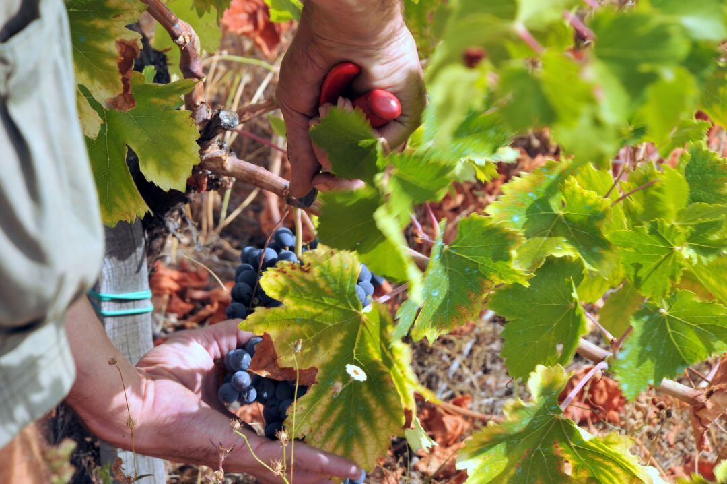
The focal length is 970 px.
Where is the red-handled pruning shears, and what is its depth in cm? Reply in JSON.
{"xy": [365, 102], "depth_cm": 73.3}
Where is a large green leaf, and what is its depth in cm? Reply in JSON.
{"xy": [329, 354], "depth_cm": 75.6}
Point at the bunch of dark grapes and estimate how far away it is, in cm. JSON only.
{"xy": [244, 356], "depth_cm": 82.8}
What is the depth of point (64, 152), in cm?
53.5
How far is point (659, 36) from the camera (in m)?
0.443
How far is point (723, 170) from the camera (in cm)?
77.7
